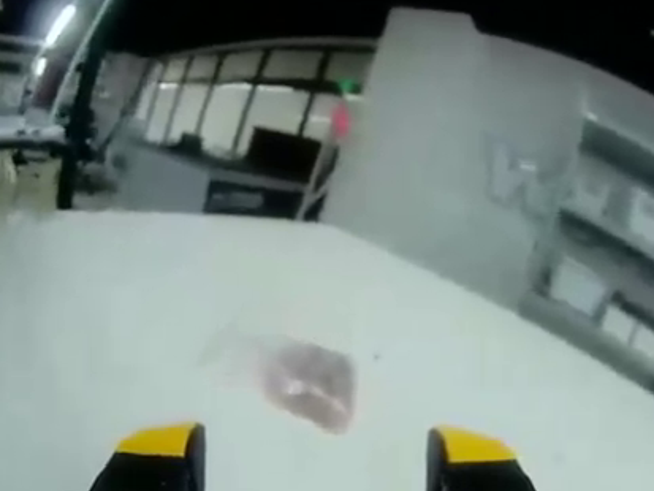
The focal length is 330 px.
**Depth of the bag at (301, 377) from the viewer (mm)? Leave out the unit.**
249

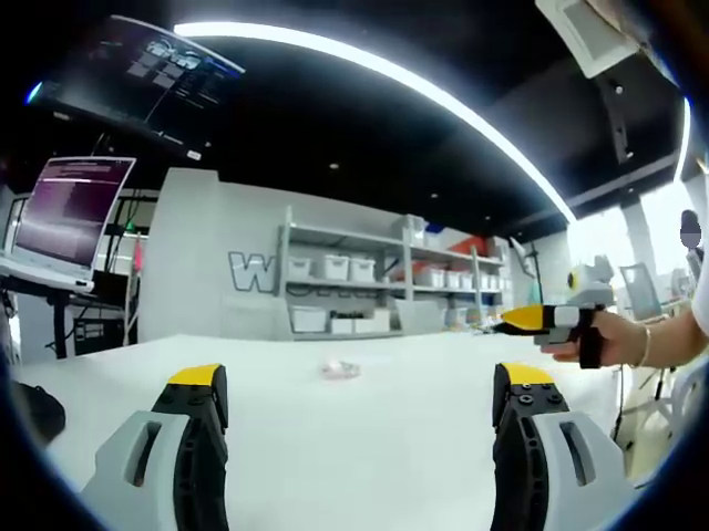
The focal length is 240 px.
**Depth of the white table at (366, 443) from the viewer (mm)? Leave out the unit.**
174

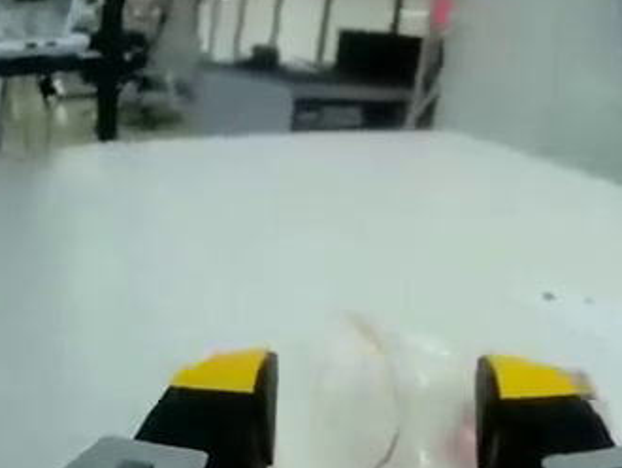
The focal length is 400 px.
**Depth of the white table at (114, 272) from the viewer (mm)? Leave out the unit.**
231

